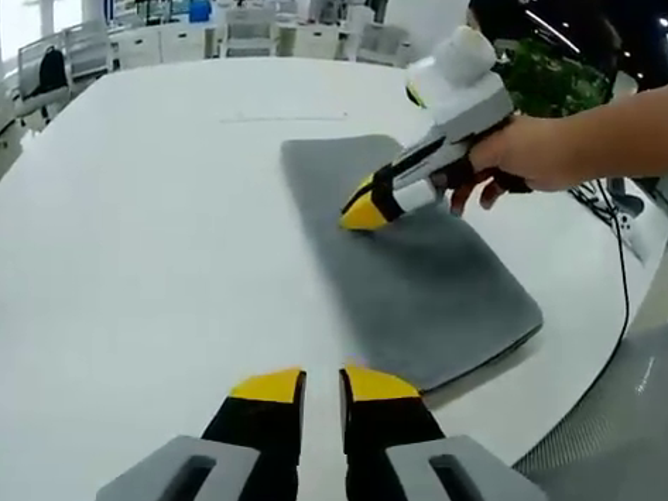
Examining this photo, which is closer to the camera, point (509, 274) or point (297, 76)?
point (509, 274)

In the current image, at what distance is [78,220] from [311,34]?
2709mm

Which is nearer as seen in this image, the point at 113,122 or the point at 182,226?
the point at 182,226

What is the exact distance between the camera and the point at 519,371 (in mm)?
221

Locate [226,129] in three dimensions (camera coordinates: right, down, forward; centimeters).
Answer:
(-17.7, -19.7, 44.1)

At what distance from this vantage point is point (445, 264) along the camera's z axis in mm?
288

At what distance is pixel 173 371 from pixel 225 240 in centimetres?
13.6

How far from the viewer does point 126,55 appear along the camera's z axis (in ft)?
5.494

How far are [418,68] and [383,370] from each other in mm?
226

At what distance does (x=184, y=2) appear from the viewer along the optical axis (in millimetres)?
3469

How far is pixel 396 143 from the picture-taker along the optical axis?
489 mm

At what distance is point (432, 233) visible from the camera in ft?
1.042

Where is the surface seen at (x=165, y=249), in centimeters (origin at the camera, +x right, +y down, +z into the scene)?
(-15.9, 0.1, 25.3)

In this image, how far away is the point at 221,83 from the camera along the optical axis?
2.016 feet

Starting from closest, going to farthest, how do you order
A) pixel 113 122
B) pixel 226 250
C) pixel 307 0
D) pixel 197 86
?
pixel 226 250 < pixel 113 122 < pixel 197 86 < pixel 307 0

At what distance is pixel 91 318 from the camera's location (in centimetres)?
18.6

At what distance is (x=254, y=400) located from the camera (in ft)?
0.278

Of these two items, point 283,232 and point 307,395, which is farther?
point 283,232

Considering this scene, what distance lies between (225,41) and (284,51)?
56.0 cm

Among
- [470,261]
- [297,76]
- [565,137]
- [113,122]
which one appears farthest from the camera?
[297,76]

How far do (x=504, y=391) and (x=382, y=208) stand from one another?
0.650ft

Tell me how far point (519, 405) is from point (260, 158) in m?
0.414

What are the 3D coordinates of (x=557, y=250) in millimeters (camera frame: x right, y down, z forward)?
(338, 5, 363)
